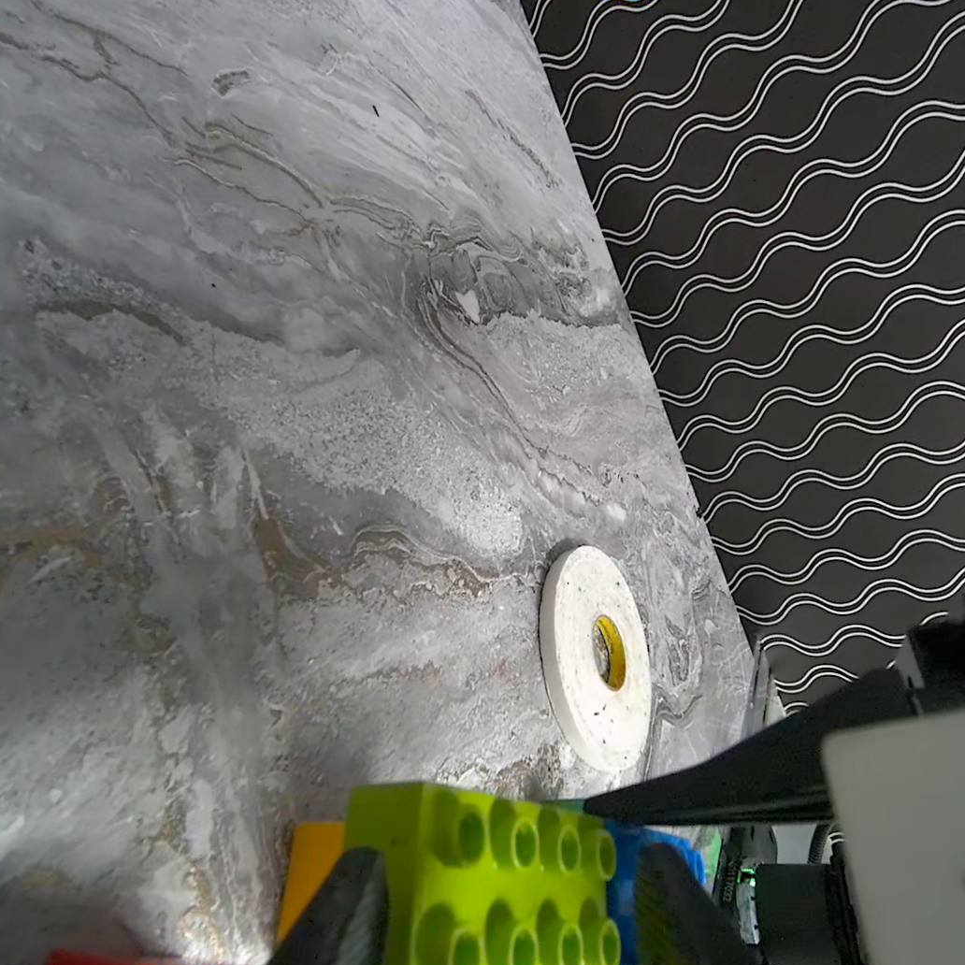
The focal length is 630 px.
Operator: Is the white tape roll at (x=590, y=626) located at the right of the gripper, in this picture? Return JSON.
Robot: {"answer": true}
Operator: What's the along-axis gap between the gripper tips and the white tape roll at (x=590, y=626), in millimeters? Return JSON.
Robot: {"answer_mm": 235}
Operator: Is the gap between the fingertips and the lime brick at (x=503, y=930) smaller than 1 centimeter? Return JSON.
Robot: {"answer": false}
